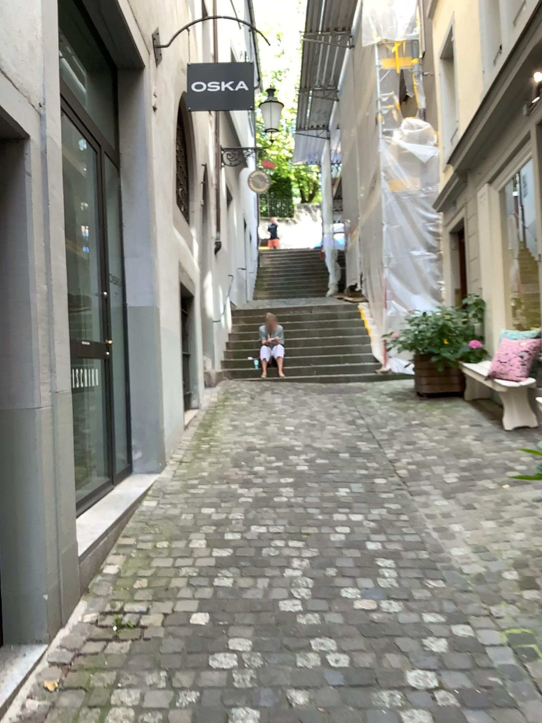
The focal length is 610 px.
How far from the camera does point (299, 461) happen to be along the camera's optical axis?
486 cm

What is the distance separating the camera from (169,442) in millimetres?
4831

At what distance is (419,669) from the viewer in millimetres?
2145

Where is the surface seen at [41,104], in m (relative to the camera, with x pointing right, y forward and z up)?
(-0.91, 2.43, 1.02)

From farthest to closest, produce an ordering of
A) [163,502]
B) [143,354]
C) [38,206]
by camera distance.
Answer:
[143,354], [163,502], [38,206]

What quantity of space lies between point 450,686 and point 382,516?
1.57m

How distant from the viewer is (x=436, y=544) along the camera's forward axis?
3.19 m

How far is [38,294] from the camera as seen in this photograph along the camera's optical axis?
2371 mm

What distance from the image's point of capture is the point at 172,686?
2044 mm

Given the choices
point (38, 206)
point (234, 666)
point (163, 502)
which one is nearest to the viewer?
point (234, 666)

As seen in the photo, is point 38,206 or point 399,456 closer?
point 38,206

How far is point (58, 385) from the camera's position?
2.48 metres

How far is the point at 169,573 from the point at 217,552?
30 cm

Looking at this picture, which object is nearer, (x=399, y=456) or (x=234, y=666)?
(x=234, y=666)

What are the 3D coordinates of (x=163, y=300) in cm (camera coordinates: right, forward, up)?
(-86, 488, 49)

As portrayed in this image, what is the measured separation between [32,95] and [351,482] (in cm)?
308

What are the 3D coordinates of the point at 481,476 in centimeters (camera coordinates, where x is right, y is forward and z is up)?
(146, 422, -79)

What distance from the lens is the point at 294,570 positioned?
9.58 ft

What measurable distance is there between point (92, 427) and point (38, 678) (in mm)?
2197

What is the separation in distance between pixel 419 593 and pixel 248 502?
146 centimetres

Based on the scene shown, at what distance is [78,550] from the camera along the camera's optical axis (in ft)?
8.91

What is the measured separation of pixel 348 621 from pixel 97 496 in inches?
74.4
